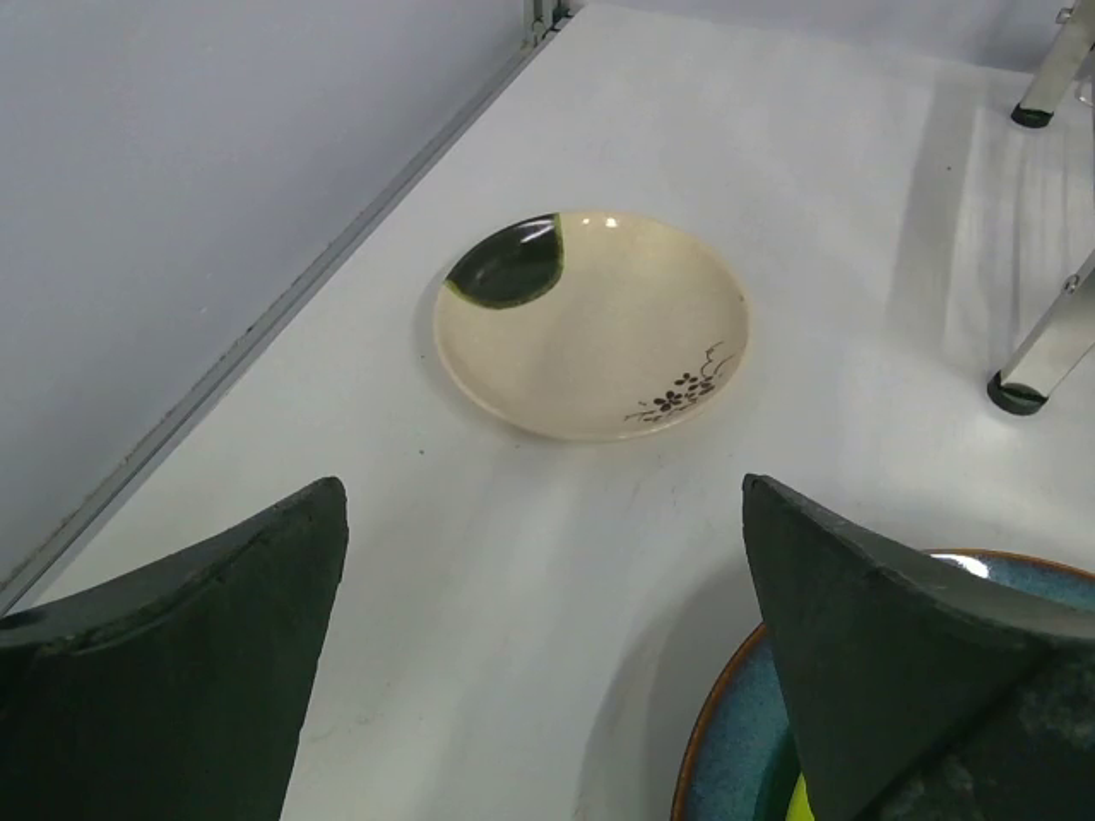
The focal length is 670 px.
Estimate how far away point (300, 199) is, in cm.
41.2
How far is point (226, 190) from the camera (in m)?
0.360
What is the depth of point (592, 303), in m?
0.344
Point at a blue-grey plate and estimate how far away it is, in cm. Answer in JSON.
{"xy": [739, 768], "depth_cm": 19.3}
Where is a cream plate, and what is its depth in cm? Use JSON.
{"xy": [587, 324], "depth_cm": 33.6}
